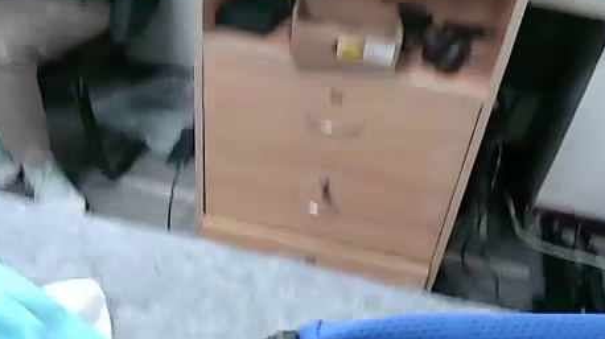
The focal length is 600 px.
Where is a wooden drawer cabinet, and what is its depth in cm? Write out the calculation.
Location: (342, 137)
Opposite edges: (198, 114), (488, 114)
Apparent size = 488 - 198 = 290 px
True size ≈ 49.9 cm
Distance from the camera = focal length · true size / apparent size = 600 · 49.9 / 290 = 103.2 cm
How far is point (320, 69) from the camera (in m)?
0.975
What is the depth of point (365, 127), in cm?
102.0
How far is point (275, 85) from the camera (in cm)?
100.9
